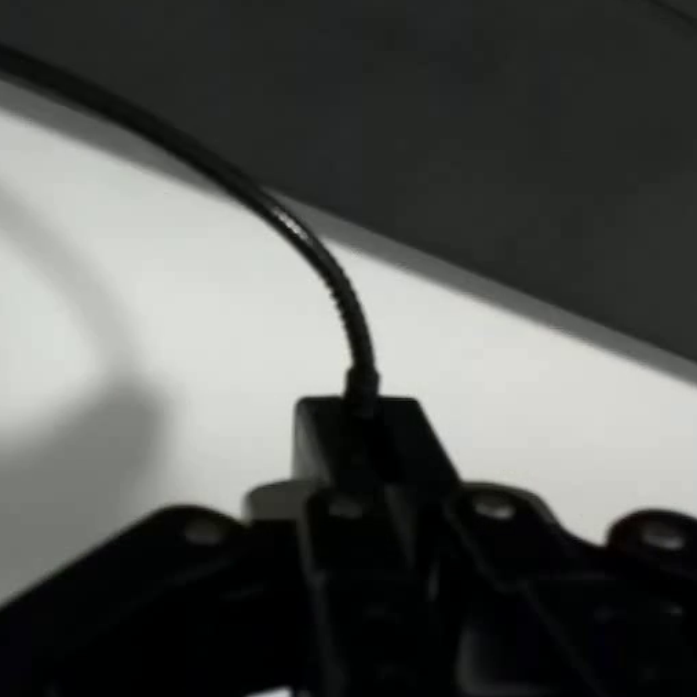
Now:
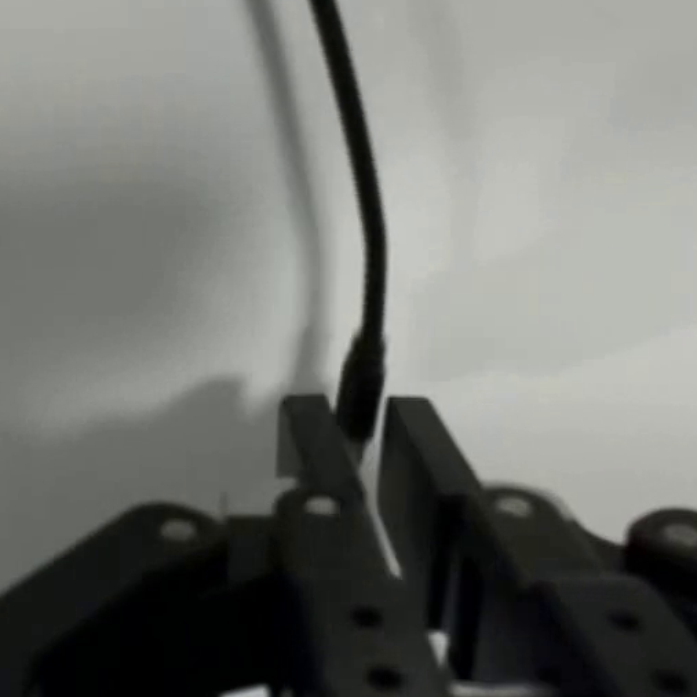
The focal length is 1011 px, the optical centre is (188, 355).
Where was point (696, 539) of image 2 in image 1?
on the gripper
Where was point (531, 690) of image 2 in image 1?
on the gripper
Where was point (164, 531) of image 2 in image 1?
on the gripper
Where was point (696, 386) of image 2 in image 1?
out of view
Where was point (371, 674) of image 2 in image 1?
on the gripper
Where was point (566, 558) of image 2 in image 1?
on the gripper
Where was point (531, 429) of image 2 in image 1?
out of view
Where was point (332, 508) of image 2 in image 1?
on the gripper
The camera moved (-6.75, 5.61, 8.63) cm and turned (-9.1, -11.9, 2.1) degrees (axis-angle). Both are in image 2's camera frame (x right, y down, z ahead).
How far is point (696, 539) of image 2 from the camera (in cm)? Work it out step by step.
Match in image 1: it moves with the camera, so can't triangulate
Estimated depth ≈ 11.9 cm
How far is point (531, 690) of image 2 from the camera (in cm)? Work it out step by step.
Match in image 1: it moves with the camera, so can't triangulate
Estimated depth ≈ 9.9 cm
